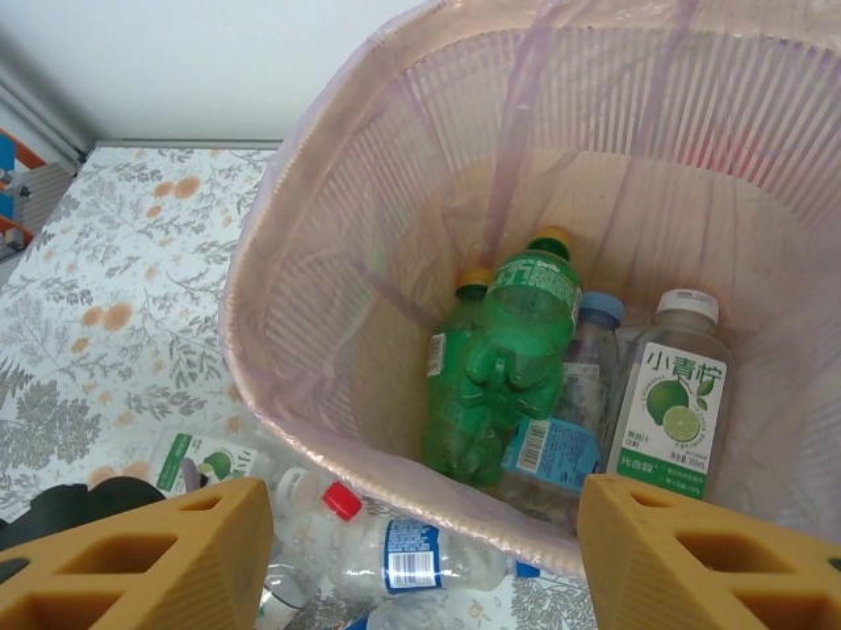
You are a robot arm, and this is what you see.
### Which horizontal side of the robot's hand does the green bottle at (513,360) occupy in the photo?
right

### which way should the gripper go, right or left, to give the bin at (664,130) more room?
left

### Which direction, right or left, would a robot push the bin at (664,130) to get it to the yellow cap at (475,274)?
left

